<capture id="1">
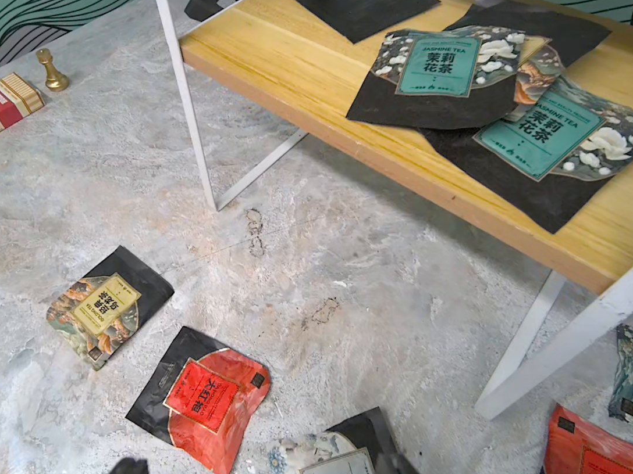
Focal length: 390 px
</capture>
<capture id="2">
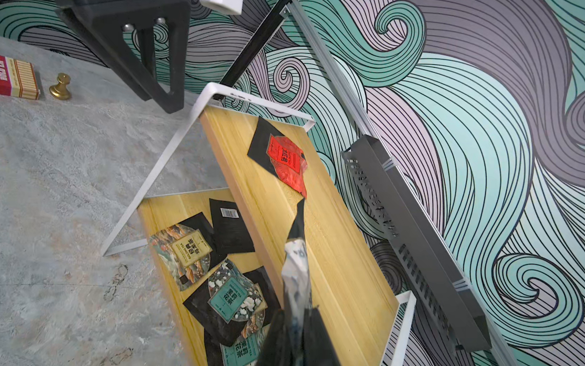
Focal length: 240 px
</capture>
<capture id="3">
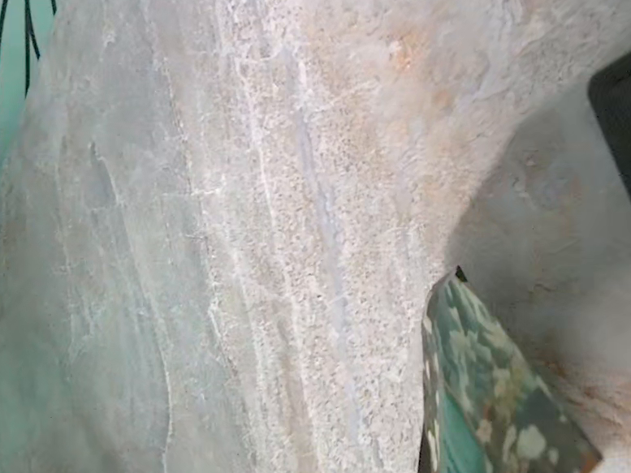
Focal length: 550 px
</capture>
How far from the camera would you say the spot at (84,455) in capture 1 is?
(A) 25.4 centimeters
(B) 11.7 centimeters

A

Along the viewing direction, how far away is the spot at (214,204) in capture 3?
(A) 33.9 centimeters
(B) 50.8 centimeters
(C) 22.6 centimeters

C

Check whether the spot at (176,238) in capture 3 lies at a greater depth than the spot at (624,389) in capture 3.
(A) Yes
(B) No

A

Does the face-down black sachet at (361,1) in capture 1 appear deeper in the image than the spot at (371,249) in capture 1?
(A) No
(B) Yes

A

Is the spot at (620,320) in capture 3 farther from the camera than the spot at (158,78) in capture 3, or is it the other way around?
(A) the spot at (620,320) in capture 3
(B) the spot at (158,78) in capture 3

B

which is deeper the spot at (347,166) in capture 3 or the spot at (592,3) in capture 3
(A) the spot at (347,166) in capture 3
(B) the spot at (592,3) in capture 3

A

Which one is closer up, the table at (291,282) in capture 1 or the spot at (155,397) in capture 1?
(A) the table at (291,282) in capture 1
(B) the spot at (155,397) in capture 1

B

